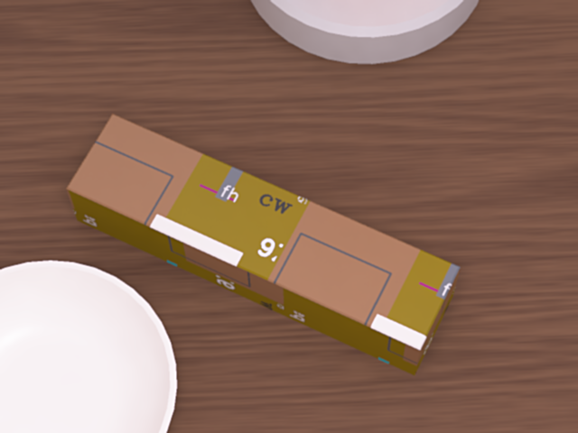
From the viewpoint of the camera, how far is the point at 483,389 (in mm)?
713

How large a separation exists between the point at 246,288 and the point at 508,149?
161mm

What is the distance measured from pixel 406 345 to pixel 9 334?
197 millimetres

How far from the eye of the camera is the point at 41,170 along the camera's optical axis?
76.6 cm

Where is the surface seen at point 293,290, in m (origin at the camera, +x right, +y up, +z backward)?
(0.002, -0.035, -0.694)

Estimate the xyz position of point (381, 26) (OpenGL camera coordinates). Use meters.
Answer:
(0.048, 0.099, -0.761)

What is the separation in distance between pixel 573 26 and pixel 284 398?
26.4 cm

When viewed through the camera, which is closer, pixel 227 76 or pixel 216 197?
pixel 216 197

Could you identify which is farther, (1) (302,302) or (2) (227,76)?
(2) (227,76)

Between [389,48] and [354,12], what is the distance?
28 mm

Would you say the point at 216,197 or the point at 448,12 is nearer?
the point at 216,197

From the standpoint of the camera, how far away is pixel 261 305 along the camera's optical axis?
0.732 metres

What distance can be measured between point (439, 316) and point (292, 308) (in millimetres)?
72

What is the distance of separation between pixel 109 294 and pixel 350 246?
0.120 metres

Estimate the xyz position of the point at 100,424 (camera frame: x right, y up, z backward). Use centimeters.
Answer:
(-9.1, -10.0, -70.4)

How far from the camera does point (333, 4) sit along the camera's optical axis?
0.766 m

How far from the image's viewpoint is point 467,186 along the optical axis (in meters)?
0.760

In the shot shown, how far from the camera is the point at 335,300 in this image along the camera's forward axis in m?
0.691

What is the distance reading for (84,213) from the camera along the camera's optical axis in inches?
29.05

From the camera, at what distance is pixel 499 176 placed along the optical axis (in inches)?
29.99

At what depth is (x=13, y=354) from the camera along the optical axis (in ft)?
2.360
